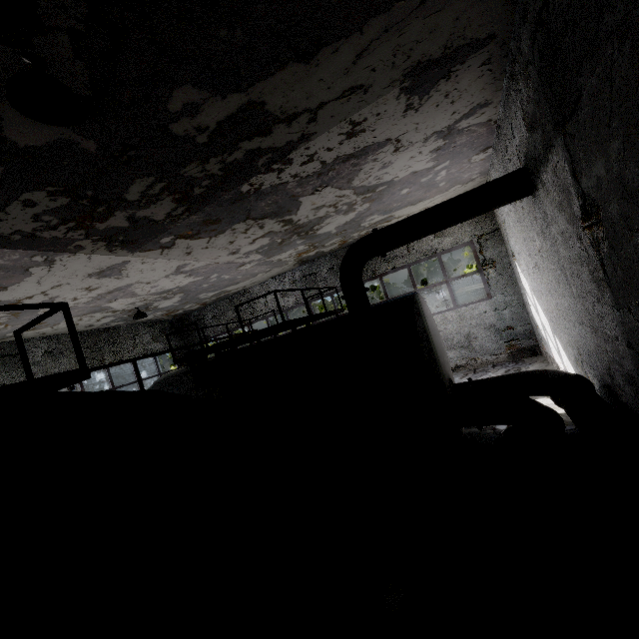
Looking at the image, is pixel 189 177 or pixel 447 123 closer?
pixel 189 177

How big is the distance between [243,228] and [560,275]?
7.55 meters

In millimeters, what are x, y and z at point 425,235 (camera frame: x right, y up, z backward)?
(2413, 1914, -7250)

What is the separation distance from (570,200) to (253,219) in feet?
22.0

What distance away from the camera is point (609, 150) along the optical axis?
3.23 m

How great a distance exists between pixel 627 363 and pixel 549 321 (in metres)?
4.88

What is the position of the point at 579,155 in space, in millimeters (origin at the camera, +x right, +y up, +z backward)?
(3175, 2005, -3900)

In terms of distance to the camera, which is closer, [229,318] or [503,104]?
[503,104]

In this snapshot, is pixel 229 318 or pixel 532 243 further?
pixel 229 318

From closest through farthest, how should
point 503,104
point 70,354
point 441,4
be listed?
1. point 441,4
2. point 503,104
3. point 70,354

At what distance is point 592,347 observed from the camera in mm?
5883

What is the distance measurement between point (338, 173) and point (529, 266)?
6.09 m

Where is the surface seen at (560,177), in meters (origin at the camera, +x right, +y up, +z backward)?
(3.56, 2.10, -4.72)

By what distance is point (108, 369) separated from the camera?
621 inches

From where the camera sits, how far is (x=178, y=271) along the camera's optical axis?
10.8 meters

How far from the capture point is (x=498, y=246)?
1252 centimetres

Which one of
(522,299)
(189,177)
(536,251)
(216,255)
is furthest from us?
(522,299)

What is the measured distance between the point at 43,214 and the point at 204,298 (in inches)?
444

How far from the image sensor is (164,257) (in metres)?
9.15

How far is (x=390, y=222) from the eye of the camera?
43.9ft

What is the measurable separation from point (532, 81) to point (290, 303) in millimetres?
13276

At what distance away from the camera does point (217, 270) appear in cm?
1220

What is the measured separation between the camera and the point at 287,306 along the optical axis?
55.3 ft
